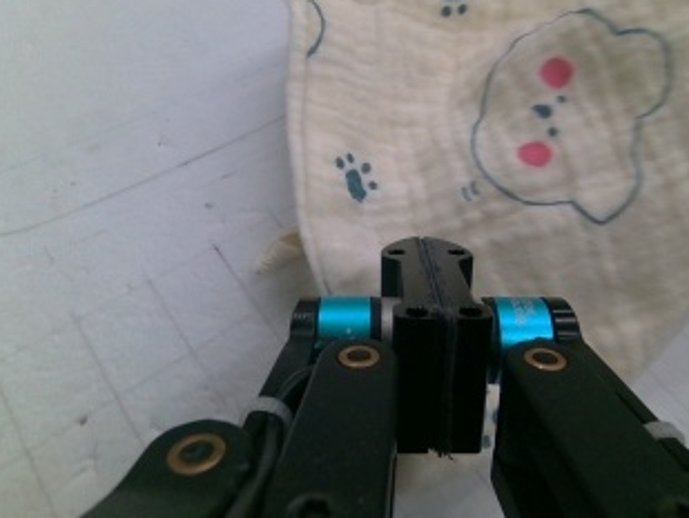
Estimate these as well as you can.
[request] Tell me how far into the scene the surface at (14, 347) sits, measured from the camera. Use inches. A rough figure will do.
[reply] Approx. 5 in.
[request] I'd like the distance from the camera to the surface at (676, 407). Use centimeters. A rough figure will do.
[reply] Approx. 13 cm.
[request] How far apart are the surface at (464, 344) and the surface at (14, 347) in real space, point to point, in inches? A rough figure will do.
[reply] Approx. 4 in.
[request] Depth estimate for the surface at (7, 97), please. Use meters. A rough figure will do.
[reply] Approx. 0.16 m.
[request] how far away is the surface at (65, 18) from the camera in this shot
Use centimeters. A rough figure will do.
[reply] Approx. 19 cm.
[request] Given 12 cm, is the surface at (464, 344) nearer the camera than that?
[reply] Yes.
